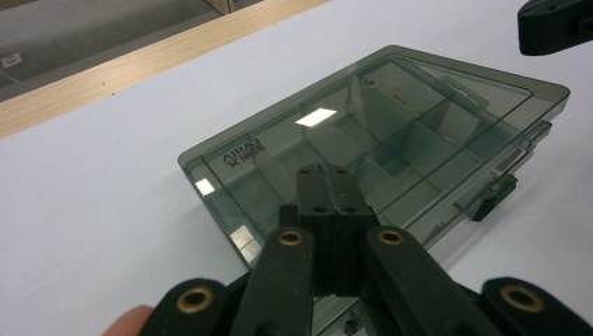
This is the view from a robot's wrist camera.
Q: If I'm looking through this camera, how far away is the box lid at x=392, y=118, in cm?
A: about 21.7 cm
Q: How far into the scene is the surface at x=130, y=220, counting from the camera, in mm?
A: about 221 mm
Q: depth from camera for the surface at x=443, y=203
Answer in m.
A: about 0.172 m
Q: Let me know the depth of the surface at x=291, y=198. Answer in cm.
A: about 18.2 cm
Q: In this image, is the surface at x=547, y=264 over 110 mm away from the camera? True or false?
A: true
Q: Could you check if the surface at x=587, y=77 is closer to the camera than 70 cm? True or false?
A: true
